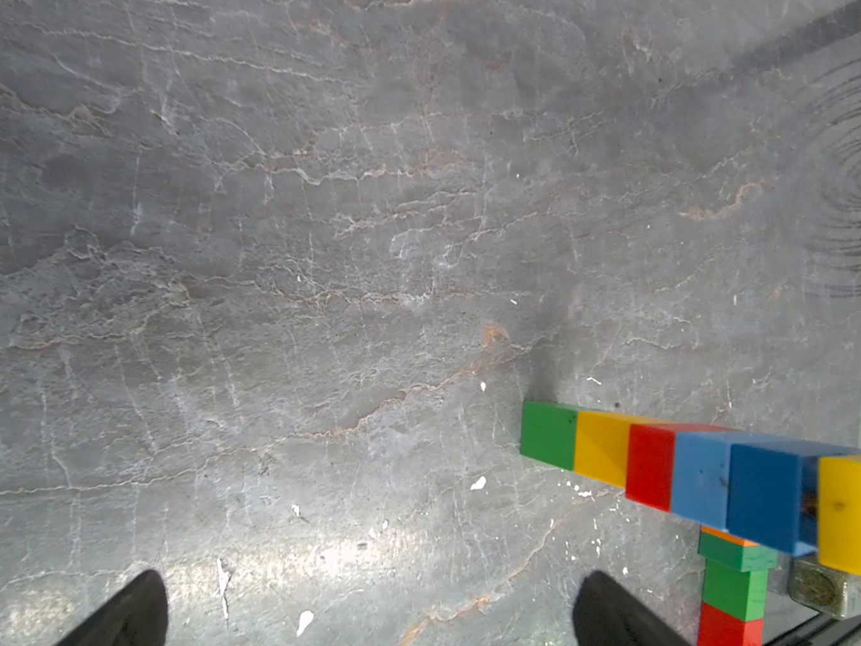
[request] By how much should the gripper move forward to bring its tips level with the light blue lego brick @ (x=703, y=449)?
[reply] 6.9 centimeters
[request] Align with the light blue lego brick @ (x=703, y=449): left or right?
[reply] Right
